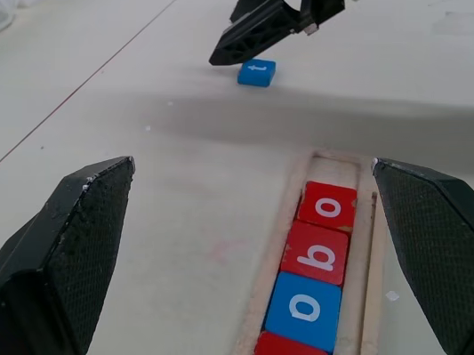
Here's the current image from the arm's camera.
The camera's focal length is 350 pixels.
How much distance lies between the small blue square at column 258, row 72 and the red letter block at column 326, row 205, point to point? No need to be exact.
6 inches
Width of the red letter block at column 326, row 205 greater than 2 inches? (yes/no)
No
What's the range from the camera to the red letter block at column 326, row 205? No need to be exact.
8 inches
